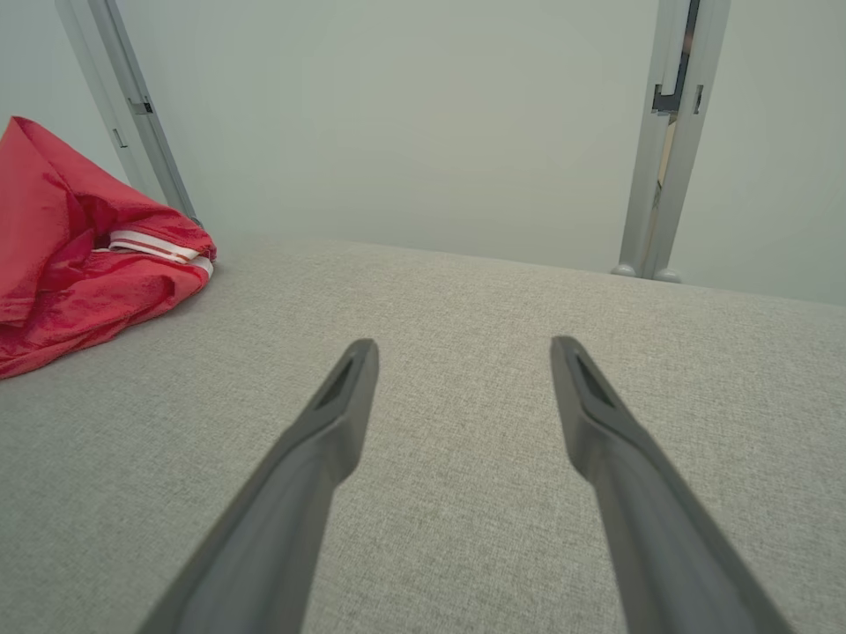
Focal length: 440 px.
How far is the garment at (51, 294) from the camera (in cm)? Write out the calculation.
True size ≈ 19.7 cm
Edge pixels: (1, 379), (120, 181)
Apparent size = √((120 - 1)² + (379 - 181)²) = 231 px
Distance from the camera = focal length · true size / apparent size = 440 · 19.7 / 231 = 37.5 cm
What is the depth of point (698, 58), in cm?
53.5
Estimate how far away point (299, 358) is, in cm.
32.5
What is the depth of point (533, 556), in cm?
19.8
